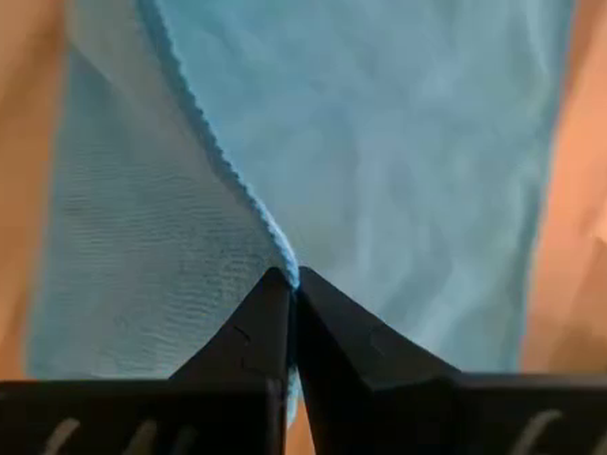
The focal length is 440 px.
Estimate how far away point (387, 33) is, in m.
0.231
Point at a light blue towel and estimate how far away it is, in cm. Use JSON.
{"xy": [362, 74], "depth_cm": 22.7}
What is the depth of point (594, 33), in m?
0.250
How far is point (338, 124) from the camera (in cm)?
22.5
